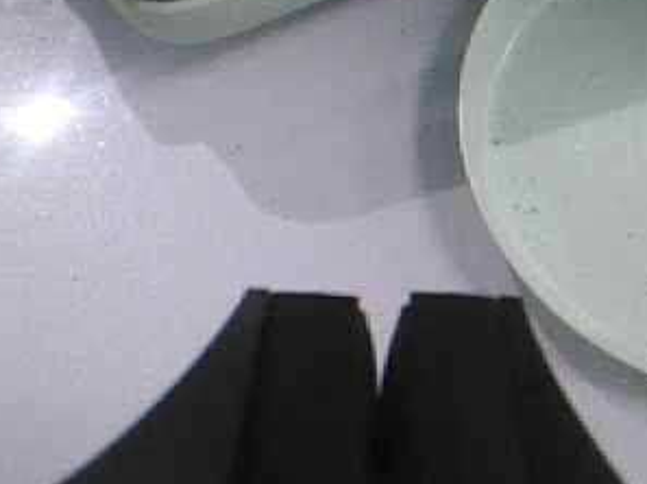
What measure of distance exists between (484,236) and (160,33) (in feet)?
0.415

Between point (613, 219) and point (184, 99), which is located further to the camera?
point (184, 99)

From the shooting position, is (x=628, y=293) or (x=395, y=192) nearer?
(x=628, y=293)

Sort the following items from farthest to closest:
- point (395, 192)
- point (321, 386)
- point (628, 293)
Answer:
point (395, 192) > point (628, 293) > point (321, 386)

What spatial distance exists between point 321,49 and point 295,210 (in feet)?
0.207

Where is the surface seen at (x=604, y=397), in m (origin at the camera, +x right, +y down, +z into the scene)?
(0.089, 0.049, 0.340)

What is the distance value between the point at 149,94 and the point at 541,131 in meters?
0.140

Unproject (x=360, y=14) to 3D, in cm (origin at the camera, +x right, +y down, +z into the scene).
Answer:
(1.4, -8.4, 38.9)

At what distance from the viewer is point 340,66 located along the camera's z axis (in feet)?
1.255

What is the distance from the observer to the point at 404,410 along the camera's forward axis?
9.6 centimetres

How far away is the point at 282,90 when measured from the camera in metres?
0.382

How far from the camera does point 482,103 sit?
36.6cm

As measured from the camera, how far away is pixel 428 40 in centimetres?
38.4

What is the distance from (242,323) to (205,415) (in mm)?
17

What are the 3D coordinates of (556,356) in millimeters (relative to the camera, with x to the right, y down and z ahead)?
(75, 36, 345)

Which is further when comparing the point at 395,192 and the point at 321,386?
the point at 395,192

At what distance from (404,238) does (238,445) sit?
0.276 m

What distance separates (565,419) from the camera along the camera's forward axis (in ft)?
0.306

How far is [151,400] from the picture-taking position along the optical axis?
349 mm

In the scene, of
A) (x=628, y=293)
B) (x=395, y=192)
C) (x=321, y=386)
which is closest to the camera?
(x=321, y=386)

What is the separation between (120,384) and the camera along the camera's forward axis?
351mm

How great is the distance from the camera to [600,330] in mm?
338
